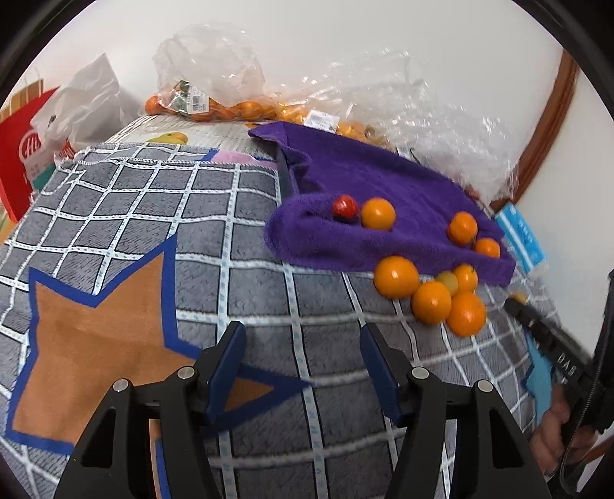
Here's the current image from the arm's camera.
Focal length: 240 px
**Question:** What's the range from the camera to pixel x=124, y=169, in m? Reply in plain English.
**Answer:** Looks like 0.171 metres.

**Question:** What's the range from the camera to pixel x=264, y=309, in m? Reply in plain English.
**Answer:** Looks like 0.133 metres.

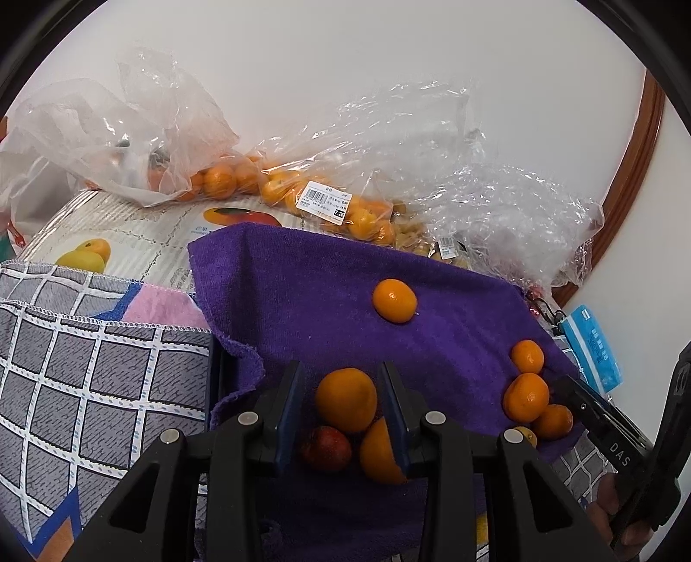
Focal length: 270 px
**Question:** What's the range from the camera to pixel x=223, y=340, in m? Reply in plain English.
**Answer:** Looks like 0.108 metres.

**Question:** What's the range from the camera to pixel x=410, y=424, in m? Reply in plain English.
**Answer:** Looks like 0.073 metres.

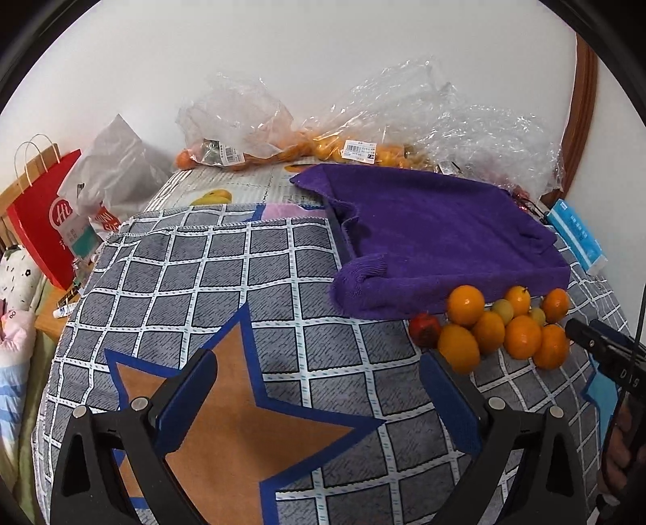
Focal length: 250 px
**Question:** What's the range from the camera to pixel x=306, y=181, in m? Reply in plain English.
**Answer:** Looks like 0.265 metres.

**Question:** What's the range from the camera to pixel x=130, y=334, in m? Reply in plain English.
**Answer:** Looks like 0.153 metres.

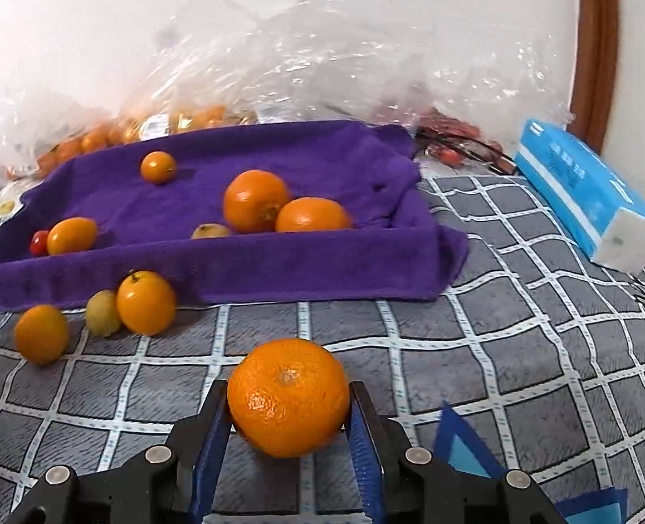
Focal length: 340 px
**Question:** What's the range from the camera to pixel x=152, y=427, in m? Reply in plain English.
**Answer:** Looks like 0.119 metres.

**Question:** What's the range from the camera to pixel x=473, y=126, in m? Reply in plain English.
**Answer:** Looks like 0.365 metres.

